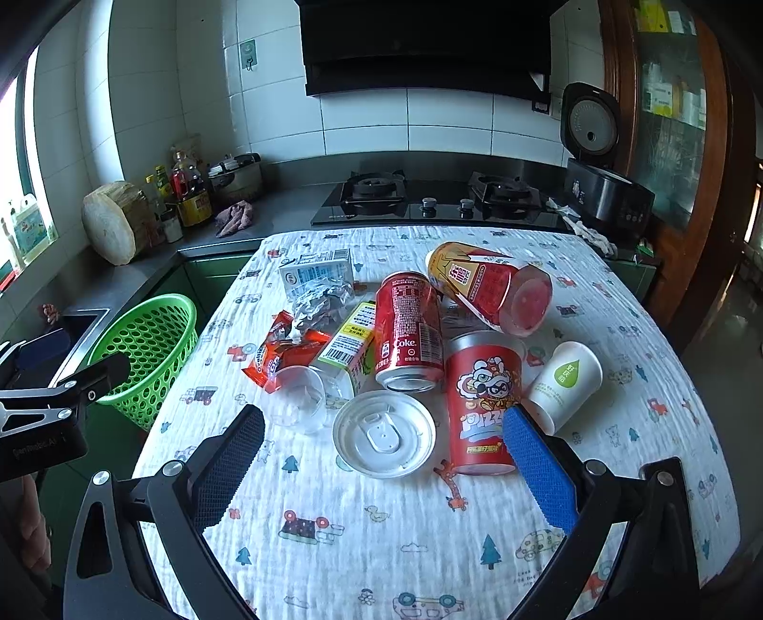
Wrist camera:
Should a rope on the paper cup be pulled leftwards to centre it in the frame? yes
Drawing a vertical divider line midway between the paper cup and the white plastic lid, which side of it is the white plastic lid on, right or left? left
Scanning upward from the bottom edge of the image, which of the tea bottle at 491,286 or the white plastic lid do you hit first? the white plastic lid
